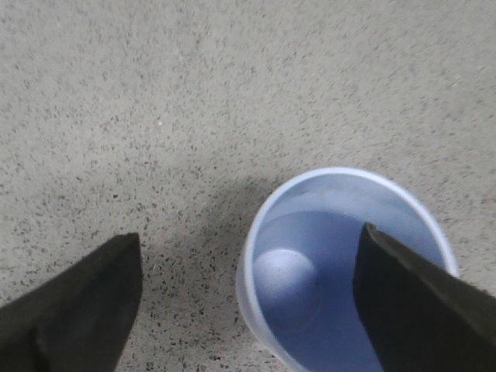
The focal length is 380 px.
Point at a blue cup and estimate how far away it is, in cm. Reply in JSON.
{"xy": [297, 261], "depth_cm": 24.2}
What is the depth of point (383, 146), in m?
0.28
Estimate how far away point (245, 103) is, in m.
0.28
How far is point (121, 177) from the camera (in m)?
0.24
